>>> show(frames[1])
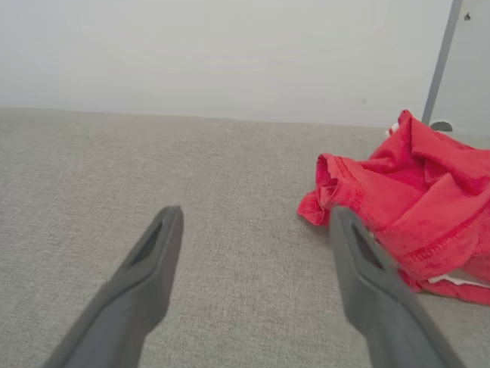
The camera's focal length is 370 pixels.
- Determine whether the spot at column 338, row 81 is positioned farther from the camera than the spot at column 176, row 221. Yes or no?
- Yes
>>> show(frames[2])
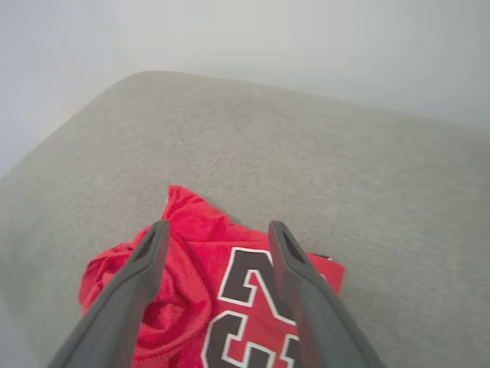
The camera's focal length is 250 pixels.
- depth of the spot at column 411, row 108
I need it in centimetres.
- About 51.0 cm
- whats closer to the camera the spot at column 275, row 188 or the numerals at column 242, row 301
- The numerals at column 242, row 301
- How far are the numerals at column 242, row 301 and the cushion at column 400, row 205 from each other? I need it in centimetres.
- About 17.9 cm
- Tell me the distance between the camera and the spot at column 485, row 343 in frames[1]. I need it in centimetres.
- About 20.9 cm
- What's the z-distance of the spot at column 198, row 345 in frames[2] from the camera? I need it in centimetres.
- About 16.7 cm
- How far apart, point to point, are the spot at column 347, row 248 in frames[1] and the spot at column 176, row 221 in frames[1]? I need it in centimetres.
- About 4.5 cm
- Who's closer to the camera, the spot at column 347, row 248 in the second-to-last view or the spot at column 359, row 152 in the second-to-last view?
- The spot at column 347, row 248 in the second-to-last view
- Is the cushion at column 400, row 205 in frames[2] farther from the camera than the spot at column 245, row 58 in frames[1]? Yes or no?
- No
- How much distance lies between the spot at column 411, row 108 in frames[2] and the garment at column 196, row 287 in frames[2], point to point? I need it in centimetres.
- About 52.4 cm
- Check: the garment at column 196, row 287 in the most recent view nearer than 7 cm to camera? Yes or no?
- No
